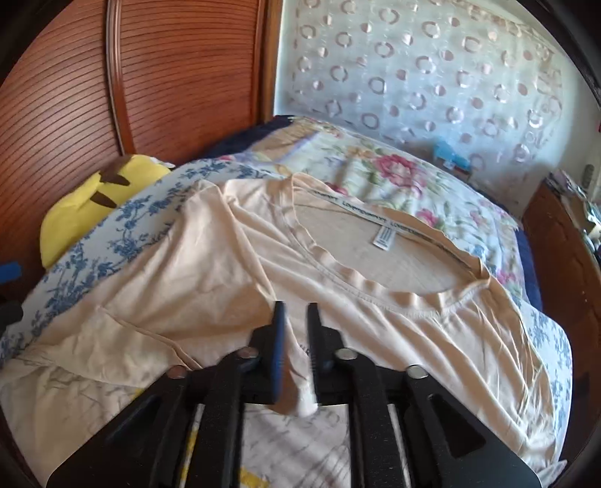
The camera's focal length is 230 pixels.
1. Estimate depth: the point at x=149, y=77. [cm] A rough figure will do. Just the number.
47
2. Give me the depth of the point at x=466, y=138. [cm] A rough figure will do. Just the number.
122
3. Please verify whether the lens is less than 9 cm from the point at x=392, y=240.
nope
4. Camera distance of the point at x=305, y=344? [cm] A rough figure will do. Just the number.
15
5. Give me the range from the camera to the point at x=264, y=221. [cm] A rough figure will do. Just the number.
22
